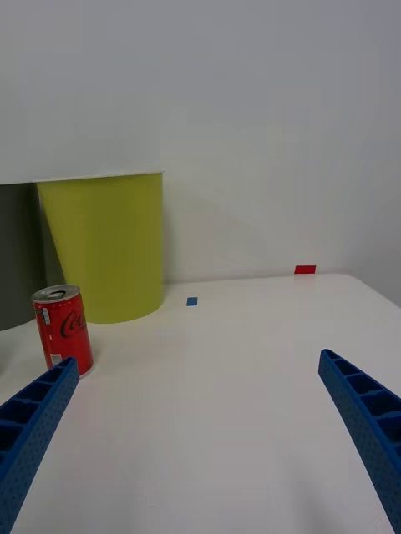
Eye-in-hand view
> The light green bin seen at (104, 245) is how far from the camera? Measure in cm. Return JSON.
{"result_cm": 48.3}
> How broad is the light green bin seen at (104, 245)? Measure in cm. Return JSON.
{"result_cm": 17.1}
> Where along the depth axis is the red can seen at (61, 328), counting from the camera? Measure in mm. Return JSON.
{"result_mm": 361}
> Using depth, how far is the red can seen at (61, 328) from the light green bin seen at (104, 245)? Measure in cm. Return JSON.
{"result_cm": 15.8}
